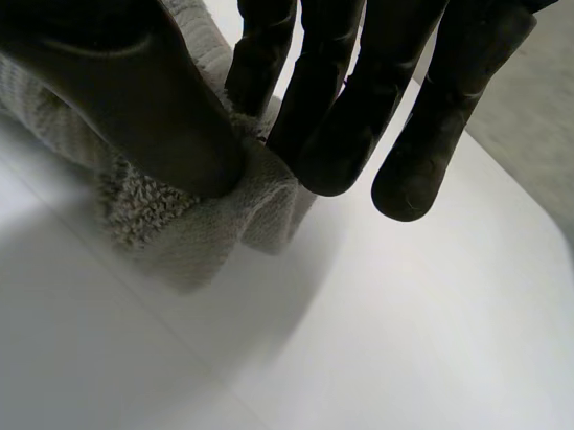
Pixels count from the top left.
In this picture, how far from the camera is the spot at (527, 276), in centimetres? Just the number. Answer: 39.4
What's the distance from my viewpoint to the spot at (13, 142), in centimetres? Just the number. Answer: 13.8
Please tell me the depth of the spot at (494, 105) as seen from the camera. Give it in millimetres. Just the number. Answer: 557
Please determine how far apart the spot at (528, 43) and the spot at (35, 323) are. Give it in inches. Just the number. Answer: 23.4
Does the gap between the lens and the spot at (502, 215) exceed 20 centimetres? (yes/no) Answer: yes
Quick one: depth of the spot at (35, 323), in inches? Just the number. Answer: 4.7
